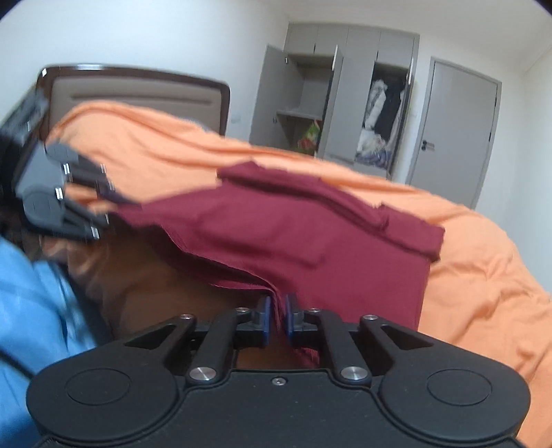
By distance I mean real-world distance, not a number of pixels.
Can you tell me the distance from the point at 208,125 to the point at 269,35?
162.7 cm

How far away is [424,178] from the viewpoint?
8.458ft

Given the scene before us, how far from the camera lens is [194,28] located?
1.78 m

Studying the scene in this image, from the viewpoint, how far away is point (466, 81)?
193.8cm

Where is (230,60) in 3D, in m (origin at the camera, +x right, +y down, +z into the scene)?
(-0.538, -1.872, 2.344)

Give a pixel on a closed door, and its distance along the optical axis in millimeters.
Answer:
[452,131], 2241 millimeters

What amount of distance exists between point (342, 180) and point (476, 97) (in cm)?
263.1

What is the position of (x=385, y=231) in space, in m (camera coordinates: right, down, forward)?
(0.167, -0.004, 0.393)

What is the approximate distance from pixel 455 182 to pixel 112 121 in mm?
3024

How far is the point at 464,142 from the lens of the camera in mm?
2202

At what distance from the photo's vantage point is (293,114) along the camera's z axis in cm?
324.0

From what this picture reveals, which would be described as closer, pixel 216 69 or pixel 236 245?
pixel 236 245

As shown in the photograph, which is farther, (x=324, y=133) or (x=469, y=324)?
(x=324, y=133)

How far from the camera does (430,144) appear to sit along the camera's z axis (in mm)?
2427

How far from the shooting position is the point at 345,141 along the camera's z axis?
9.574 feet

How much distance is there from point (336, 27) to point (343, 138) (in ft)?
5.00

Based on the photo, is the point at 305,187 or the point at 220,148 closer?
the point at 305,187

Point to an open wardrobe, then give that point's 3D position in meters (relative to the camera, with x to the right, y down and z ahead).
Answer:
[348,96], at (0.809, -1.630, 2.731)

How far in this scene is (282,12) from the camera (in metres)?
2.52
